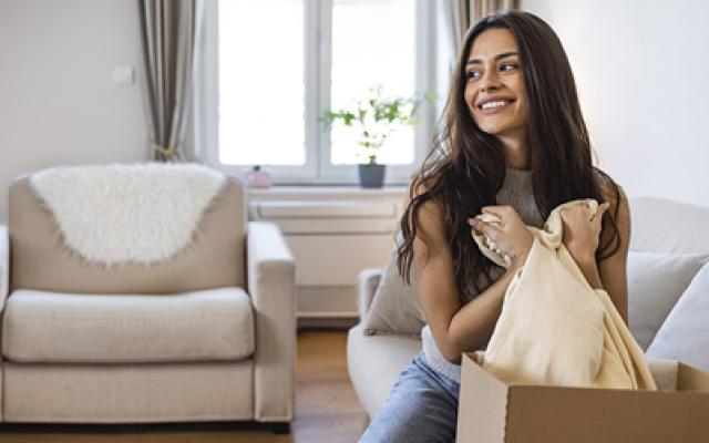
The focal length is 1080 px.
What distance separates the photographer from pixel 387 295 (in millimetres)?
3096

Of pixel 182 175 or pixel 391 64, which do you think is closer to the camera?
pixel 182 175

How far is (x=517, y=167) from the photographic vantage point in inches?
75.4

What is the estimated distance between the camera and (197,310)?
11.3ft

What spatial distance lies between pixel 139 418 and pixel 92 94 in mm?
2240

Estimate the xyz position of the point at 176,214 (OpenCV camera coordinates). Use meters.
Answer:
(-0.67, -0.03, 4.05)

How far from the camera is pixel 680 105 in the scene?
11.1 ft

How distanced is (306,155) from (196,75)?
69 cm

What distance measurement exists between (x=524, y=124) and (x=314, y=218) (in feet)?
11.2

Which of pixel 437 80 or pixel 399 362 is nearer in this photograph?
pixel 399 362

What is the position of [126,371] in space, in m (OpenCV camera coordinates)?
(-0.74, 0.49, 3.49)

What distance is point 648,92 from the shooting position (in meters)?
3.65

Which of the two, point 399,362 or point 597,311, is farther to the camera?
point 399,362

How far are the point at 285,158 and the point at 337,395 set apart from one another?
1.83m

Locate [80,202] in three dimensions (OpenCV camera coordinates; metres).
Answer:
(-1.03, -0.07, 4.04)

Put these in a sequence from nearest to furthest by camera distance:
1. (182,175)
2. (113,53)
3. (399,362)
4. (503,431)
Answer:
(503,431)
(399,362)
(182,175)
(113,53)

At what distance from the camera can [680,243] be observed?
261cm

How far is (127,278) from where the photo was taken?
3871mm

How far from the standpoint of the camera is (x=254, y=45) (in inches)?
216

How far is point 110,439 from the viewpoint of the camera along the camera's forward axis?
3500 mm

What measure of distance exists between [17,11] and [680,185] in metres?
3.31

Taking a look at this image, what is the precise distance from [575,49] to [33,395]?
253 cm

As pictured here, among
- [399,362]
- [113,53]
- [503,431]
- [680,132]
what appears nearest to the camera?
[503,431]
